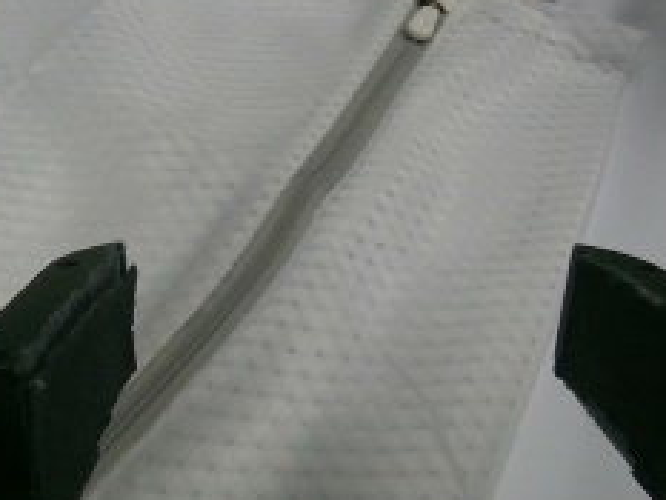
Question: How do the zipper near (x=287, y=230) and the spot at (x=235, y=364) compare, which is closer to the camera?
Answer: spot at (x=235, y=364)

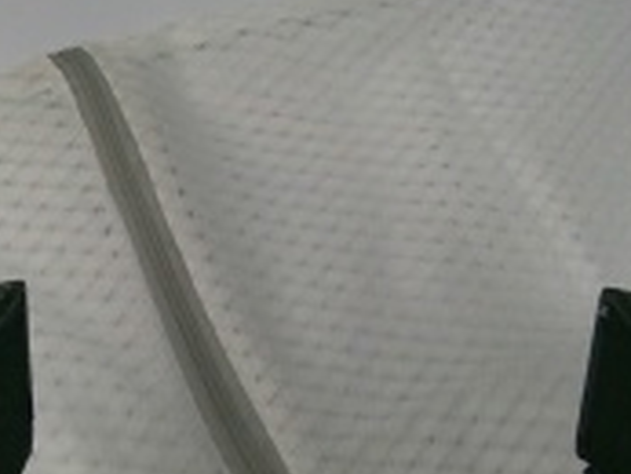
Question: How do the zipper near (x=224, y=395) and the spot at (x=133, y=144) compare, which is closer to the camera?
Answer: zipper near (x=224, y=395)

